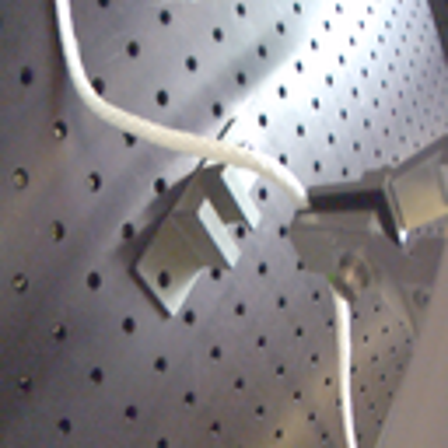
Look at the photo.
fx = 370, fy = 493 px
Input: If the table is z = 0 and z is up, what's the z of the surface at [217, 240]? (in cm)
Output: Its height is 2.8cm.
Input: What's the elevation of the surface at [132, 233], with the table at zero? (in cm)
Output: Its height is 0.0cm.
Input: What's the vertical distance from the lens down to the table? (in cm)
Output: It's 16.9cm up.
